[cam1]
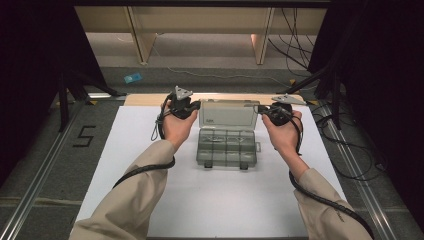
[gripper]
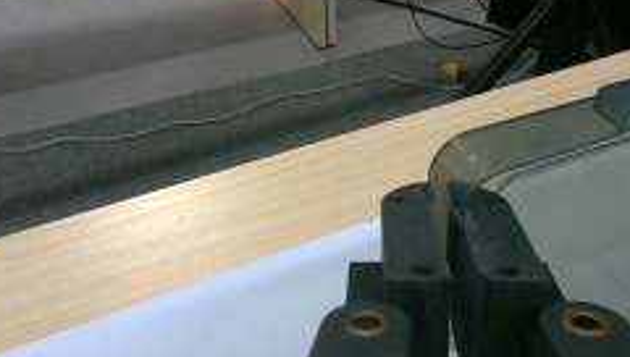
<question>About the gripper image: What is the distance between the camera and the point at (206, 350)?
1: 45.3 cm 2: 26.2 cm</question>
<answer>2</answer>
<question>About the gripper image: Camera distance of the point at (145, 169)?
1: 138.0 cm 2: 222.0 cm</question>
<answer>1</answer>
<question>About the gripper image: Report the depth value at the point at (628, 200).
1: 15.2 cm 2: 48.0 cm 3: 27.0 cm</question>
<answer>1</answer>
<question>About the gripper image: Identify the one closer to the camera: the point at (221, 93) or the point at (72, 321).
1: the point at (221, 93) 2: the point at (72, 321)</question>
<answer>2</answer>
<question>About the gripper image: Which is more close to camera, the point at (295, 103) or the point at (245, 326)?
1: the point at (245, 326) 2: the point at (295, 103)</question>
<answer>1</answer>
